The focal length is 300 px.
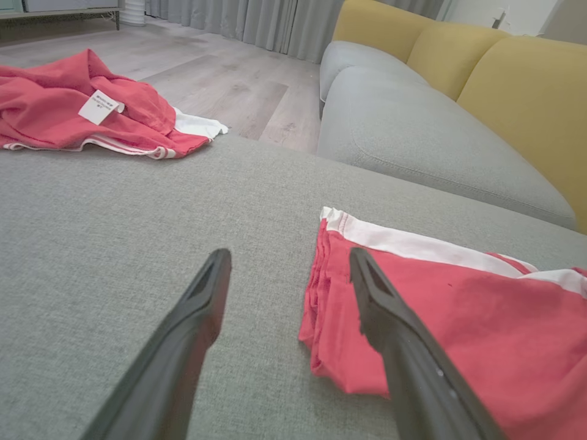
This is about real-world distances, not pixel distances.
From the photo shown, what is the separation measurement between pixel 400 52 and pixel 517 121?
70.25 inches

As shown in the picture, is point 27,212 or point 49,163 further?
point 49,163

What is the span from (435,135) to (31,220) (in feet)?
2.47

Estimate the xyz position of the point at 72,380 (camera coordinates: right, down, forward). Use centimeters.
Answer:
(-11.3, 8.2, 14.3)

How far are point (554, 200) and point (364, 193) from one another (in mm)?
569

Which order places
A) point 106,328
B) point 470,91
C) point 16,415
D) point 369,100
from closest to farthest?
point 16,415 < point 106,328 < point 369,100 < point 470,91

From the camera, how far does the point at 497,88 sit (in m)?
1.20

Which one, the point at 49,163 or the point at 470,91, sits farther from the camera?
the point at 470,91

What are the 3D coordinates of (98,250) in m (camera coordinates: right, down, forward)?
(-0.137, 0.022, 0.204)

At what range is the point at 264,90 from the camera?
1.99 metres

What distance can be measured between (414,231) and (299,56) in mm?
3555

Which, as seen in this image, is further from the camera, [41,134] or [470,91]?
[470,91]

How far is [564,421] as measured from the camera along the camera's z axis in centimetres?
16.6

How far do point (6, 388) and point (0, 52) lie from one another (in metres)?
2.10

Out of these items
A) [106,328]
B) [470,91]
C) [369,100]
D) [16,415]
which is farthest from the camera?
[470,91]

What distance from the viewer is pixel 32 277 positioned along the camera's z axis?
17.9 cm

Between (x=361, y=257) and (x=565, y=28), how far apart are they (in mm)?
1947

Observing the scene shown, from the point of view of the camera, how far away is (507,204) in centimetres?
61.6

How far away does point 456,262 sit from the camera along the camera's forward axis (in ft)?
0.82

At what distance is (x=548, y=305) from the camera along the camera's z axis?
9.14 inches

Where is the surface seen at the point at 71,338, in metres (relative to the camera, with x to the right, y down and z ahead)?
(-0.123, 0.066, 0.157)

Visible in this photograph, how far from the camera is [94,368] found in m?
0.15

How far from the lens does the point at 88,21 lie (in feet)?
7.96
